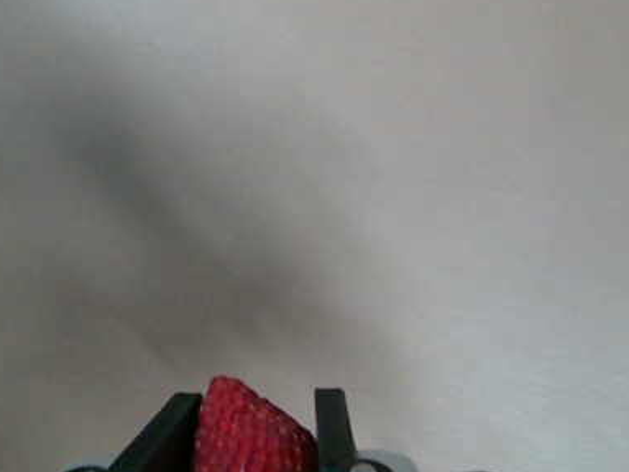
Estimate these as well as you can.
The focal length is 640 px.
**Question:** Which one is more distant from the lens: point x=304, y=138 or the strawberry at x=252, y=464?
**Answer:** Point x=304, y=138

